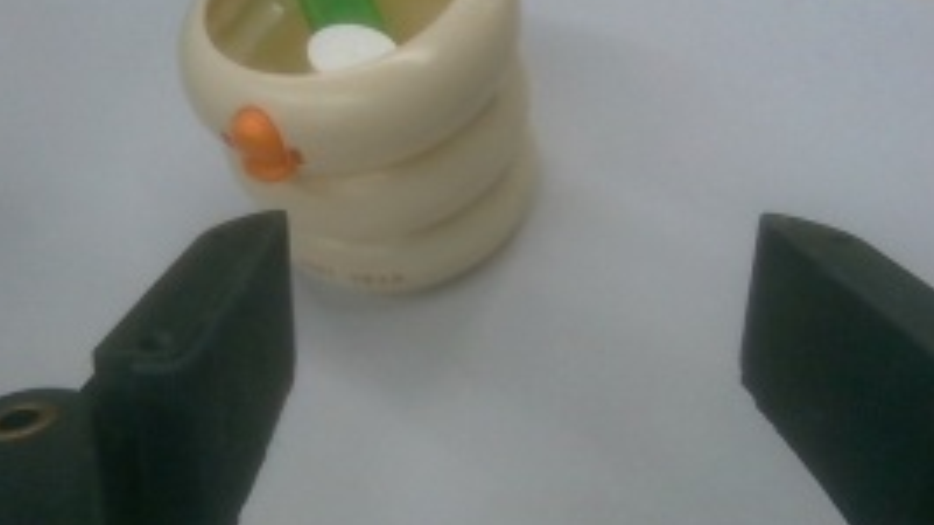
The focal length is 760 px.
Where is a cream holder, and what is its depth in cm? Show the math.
Position in the image: (383, 148)
Edges: (202, 118), (525, 80)
Apparent size = sqrt((525 - 202)^2 + (118 - 80)^2) = 325 px
Real size ≈ 9.6 cm
Distance = focal length * real size / apparent size = 760 * 9.6 / 325 = 22.4 cm
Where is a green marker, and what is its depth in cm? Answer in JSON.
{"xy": [351, 43], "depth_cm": 21.9}
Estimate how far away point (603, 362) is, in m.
0.243
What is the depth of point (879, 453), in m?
0.073
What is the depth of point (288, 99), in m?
0.197
